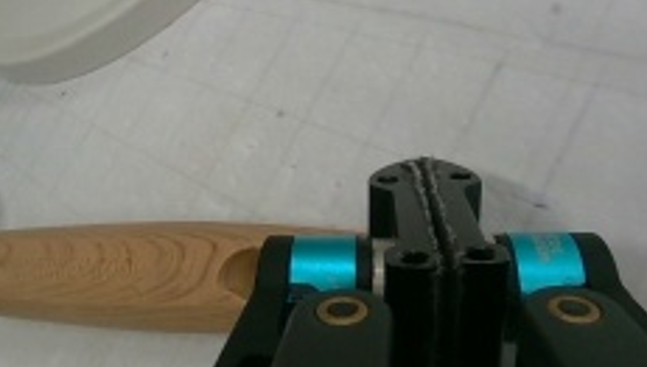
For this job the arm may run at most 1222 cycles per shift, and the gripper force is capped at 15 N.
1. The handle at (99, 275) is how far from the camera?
12.4 centimeters.
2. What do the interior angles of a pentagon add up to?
The interior angles of a pentagon add up to 540 degrees.
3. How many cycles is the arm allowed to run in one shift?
The arm may run at most 1222 cycles per shift.
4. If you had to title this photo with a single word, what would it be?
Gripper
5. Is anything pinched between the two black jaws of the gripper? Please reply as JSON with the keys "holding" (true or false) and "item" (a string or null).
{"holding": false, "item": null}
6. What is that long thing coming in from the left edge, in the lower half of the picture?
It looks like a smooth brown wooden handle with visible grain.
